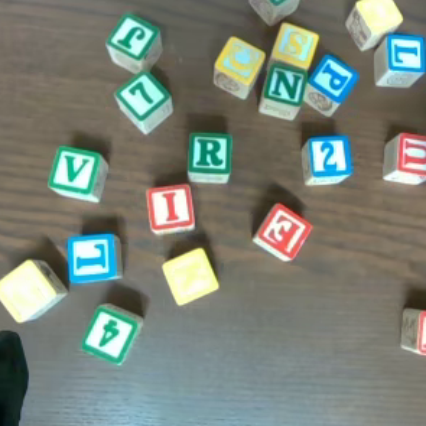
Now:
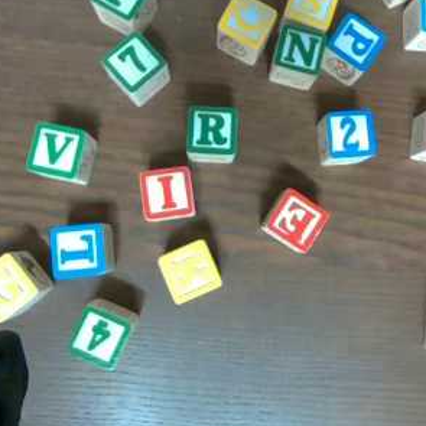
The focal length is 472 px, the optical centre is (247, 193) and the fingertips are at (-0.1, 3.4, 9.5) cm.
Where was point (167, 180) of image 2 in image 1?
[171, 196]
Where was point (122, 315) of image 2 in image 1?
[129, 315]
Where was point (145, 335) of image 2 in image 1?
[148, 338]
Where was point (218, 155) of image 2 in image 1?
[215, 174]
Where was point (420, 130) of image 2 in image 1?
[391, 154]
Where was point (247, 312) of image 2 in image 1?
[241, 315]
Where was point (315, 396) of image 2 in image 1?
[303, 393]
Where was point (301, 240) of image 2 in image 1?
[288, 248]
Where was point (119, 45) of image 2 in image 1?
[129, 81]
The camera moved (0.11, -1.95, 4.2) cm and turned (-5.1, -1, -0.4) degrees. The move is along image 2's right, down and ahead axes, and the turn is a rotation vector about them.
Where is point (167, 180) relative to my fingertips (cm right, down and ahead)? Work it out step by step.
In image 1: (171, 196)
Lens distortion: small
With the camera's turn undone = (171, 196) rotated by (5.1, 1, 0.4) degrees = (179, 153)
Parallax in y = 153 - 180 = -27 px
Pixels from centre = 153 - 193 = -40 px
Depth = (focal length * move down - pixels from centre * move ahead) / parallax = (472 * (-1.95) - (-40) * 4.2) / (-27) = (-920.4 - (-168)) / (-27) = -752.4 / (-27) = 27.9 cm
Right of the camera = (x - centre x) * depth / focal length = (167 - 247) * 27.9 / 472 = -4.7 cm
Down from the camera = (y - centre y) * depth / focal length = (180 - 193) * 27.9 / 472 = -0.8 cm
Offset = (right, down, depth) - fingertips = (-4.7, -0.8, 27.9) - (-0.1, 3.4, 9.5) = (-4.6, -4.2, 18.4) cm
Would the fingertips close on that exact spot? no
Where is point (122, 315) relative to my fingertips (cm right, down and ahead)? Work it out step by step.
In image 1: (129, 315)
Lens distortion: small
With the camera's turn undone = (129, 315) rotated by (5.1, 1, 0.4) degrees = (139, 270)
Parallax in y = 270 - 315 = -45 px
Pixels from centre = 270 - 193 = 77 px
Depth = (focal length * move down - pixels from centre * move ahead) / parallax = (472 * (-1.95) - 77 * 4.2) / (-45) = (-920.4 - 323.4) / (-45) = -1243.8 / (-45) = 27.6 cm
Right of the camera = (x - centre x) * depth / focal length = (122 - 247) * 27.6 / 472 = -7.3 cm
Down from the camera = (y - centre y) * depth / focal length = (315 - 193) * 27.6 / 472 = 7.1 cm
Offset = (right, down, depth) - fingertips = (-7.3, 7.1, 27.6) - (-0.1, 3.4, 9.5) = (-7.2, 3.7, 18.1) cm
Would the fingertips close on that exact spot? no
